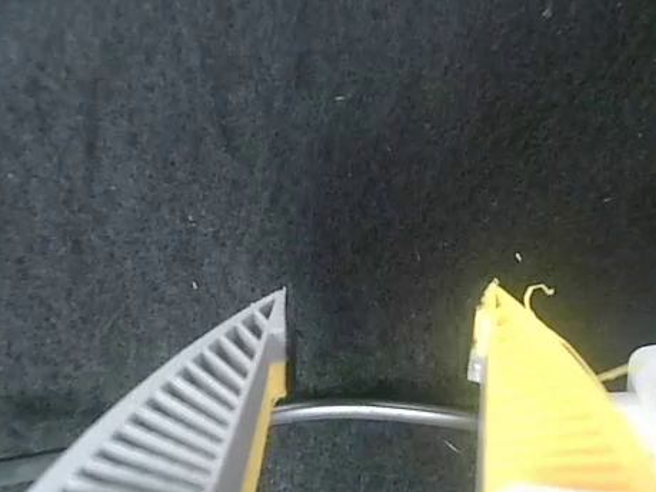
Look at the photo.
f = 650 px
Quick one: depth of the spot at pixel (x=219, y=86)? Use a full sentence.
The picture puts the spot at pixel (x=219, y=86) at a depth of 12.7cm.
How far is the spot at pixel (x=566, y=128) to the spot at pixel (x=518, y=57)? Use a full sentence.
In the real scene, the spot at pixel (x=566, y=128) and the spot at pixel (x=518, y=57) are separated by 1.7cm, point to point.
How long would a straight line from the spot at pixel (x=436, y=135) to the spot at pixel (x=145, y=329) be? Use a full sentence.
Measured point to point, the spot at pixel (x=436, y=135) and the spot at pixel (x=145, y=329) are 7.3cm apart.
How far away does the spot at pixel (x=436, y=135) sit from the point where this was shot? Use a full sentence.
Looking through the camera, the spot at pixel (x=436, y=135) is about 12.7cm away.
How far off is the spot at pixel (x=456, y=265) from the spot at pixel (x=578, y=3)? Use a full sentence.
The spot at pixel (x=456, y=265) lies at a distance from the spot at pixel (x=578, y=3) of about 5.5cm.
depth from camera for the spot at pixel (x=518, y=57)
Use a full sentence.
The distance between the lens and the spot at pixel (x=518, y=57) is 12.2cm.
